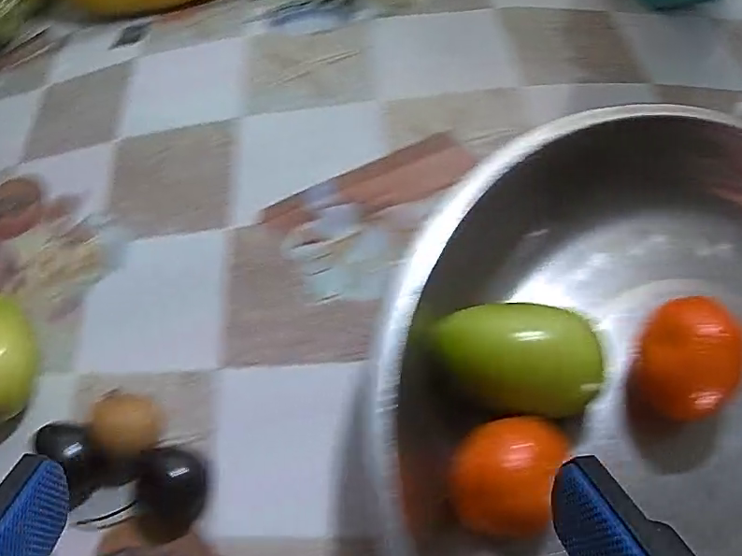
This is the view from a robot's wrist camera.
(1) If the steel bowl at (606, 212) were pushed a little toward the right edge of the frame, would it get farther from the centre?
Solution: yes
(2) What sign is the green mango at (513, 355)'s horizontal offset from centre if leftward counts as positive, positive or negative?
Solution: negative
